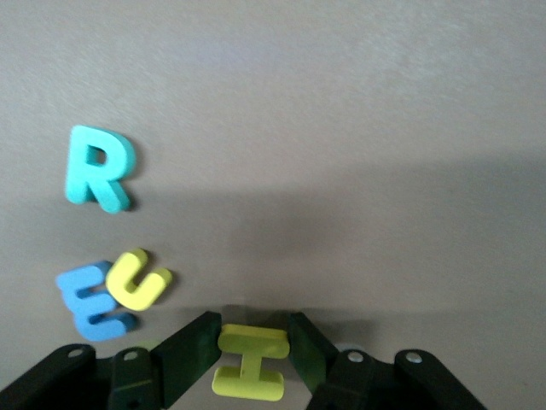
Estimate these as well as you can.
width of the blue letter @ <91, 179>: 26 millimetres
